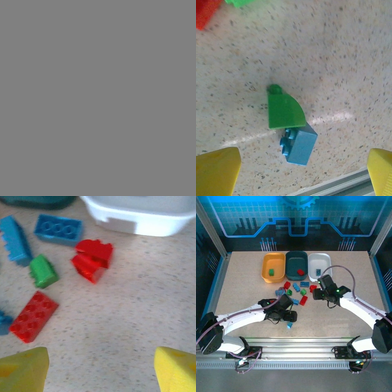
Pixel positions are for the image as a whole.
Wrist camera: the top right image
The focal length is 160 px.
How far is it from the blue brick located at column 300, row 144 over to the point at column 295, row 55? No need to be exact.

Close to 3 inches.

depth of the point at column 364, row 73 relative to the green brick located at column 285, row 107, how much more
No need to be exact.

2 inches farther.

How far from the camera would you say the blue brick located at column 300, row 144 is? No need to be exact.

Somewhere near 5 inches.

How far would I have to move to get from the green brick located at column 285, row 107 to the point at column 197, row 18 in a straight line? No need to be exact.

Somewhere around 4 inches.

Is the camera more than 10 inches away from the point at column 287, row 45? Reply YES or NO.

NO

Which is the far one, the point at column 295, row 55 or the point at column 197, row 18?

the point at column 295, row 55

